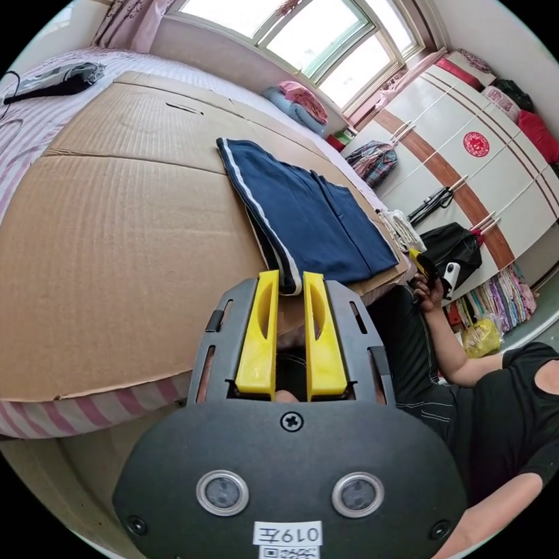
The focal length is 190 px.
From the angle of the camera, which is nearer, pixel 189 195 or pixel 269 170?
pixel 189 195

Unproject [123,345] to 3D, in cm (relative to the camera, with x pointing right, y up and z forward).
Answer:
(-18.9, -8.1, 18.1)

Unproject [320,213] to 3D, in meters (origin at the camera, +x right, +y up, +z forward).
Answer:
(0.152, 0.244, 0.673)

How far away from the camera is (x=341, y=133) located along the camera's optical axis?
13.047 ft

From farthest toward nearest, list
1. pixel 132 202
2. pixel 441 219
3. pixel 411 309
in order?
1. pixel 441 219
2. pixel 411 309
3. pixel 132 202

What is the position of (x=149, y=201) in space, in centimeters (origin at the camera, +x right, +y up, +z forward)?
(-24.3, 14.3, 29.4)

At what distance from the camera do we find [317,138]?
2.547 m

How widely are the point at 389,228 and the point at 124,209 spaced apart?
1.946 metres

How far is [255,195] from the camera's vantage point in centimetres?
46.7

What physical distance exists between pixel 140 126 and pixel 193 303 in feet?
1.886

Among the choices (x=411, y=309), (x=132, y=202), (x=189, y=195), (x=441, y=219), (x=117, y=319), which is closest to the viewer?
(x=117, y=319)

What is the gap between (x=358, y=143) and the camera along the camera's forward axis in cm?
371.0

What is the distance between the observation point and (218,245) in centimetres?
34.7

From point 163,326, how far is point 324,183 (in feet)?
3.077

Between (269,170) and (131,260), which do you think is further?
(269,170)

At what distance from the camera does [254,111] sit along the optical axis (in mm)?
1213

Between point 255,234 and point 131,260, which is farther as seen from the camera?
point 255,234

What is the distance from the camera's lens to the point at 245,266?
1.193ft

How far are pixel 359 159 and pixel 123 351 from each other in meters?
4.633

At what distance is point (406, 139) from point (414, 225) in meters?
2.007

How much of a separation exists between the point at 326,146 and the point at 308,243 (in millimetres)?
2863

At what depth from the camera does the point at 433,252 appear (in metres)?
2.740

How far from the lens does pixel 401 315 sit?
100.6 centimetres
